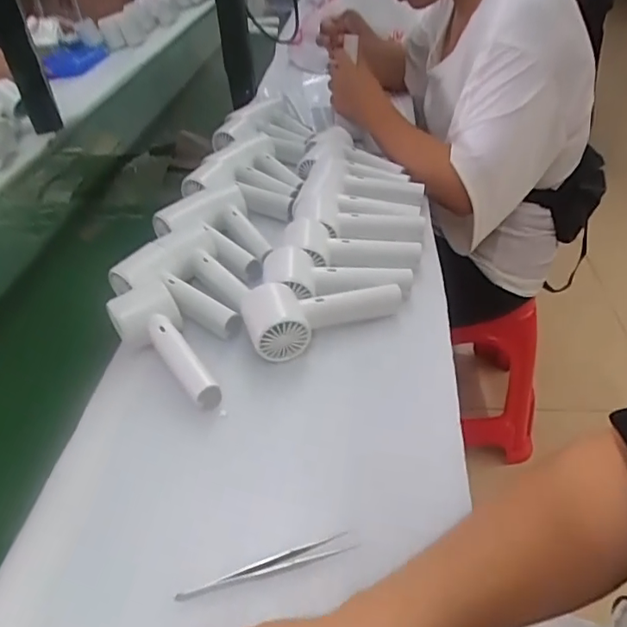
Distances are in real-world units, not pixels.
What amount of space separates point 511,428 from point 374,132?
73.7 cm

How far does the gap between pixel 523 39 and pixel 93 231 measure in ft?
2.021

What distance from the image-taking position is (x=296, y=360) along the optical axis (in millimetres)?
514

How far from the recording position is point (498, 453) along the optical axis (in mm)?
1188

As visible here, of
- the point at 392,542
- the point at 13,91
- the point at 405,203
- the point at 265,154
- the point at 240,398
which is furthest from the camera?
the point at 13,91

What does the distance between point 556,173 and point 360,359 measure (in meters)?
0.549

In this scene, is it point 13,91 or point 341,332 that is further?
point 13,91

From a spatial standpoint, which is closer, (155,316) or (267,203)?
(155,316)

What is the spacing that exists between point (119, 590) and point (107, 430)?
12.8 cm

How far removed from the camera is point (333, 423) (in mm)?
479

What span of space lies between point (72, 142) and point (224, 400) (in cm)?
72.0

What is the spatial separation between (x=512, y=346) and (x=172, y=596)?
2.909 feet

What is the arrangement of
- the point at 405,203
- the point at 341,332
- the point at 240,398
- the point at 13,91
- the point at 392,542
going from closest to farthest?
the point at 392,542
the point at 240,398
the point at 341,332
the point at 405,203
the point at 13,91

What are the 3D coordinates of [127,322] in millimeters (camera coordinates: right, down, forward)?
(-178, 8, 514)

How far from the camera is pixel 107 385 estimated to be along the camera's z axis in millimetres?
475

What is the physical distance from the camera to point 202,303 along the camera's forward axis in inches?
21.47

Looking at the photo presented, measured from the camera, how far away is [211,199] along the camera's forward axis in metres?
0.657

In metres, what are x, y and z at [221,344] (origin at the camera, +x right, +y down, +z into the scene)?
(-0.091, 0.031, 0.531)

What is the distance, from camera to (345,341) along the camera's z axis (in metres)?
0.534

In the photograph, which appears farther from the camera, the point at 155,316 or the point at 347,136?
the point at 347,136

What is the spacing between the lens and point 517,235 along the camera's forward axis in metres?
0.875

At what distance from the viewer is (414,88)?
966mm

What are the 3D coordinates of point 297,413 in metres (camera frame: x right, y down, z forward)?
(-0.014, 0.090, 0.480)
